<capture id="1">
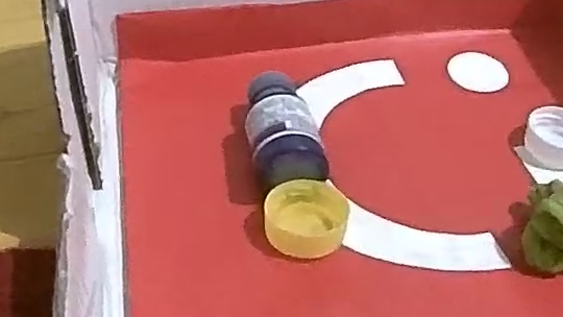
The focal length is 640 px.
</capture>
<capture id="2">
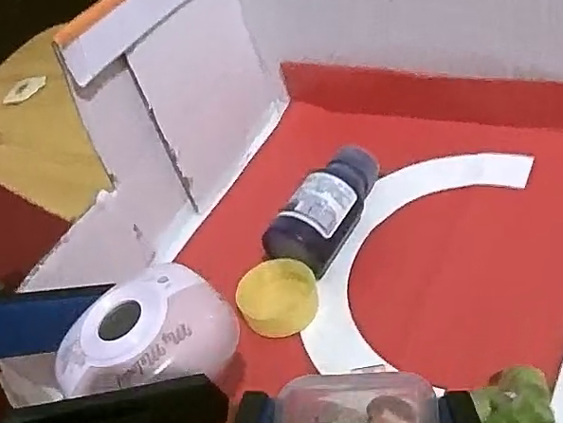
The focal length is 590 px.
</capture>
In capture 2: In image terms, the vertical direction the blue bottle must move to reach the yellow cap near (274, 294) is down.
